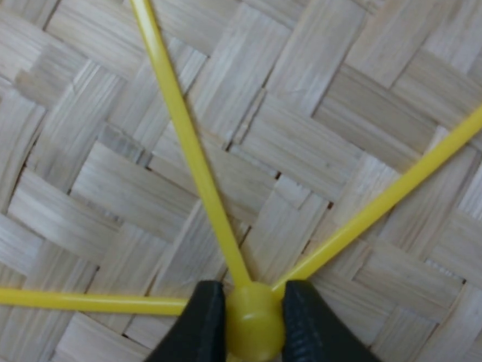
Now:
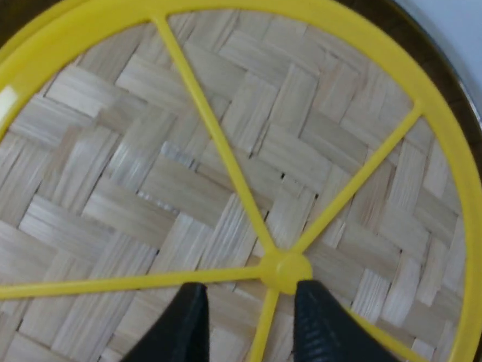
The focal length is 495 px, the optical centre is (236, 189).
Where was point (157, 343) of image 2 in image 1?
on the gripper
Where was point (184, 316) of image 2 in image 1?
on the gripper
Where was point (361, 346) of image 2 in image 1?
on the gripper
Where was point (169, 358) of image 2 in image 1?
on the gripper
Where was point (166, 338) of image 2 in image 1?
on the gripper
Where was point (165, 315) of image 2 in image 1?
on the gripper
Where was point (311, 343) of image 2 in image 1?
on the gripper
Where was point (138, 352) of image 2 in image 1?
on the gripper
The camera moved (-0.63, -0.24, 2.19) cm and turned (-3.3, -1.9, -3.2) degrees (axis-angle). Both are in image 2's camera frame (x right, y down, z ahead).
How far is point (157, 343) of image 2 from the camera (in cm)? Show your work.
Same point in image 1: it moves with the camera, so can't triangulate
Depth by eye ≈ 8.6 cm
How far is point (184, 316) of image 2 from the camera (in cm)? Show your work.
Same point in image 1: it moves with the camera, so can't triangulate
Depth by eye ≈ 9.5 cm
